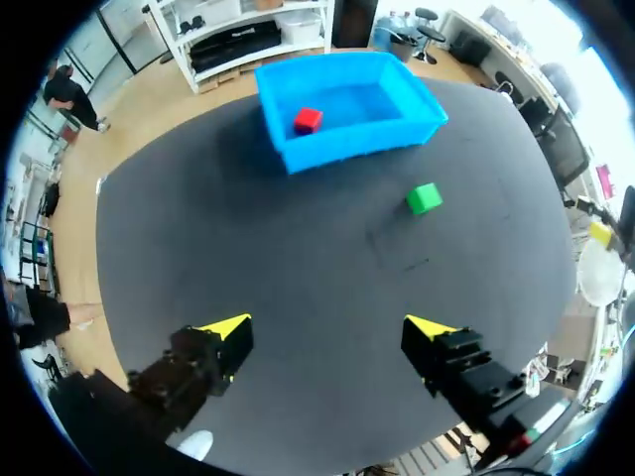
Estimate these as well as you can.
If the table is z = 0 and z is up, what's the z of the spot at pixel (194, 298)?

0.0 cm

